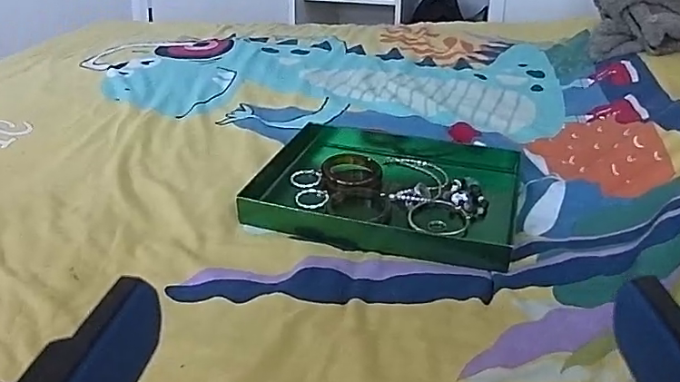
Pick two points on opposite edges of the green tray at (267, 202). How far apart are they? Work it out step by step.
Physical size: about 31.5 cm
Edges: (256, 174), (516, 212)
Size in the image = sqrt((516 - 256)^2 + (212 - 174)^2) = 263 px
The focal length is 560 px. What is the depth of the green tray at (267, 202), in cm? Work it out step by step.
Distance = focal length * physical size / size in the image = 560 * 31.5 / 263 = 67.1 cm
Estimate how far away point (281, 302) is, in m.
0.482
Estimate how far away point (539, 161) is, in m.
0.727
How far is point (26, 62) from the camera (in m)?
1.149
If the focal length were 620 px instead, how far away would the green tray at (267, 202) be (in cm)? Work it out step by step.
Distance = focal length * physical size / size in the image = 620 * 31.5 / 263 = 74.3 cm
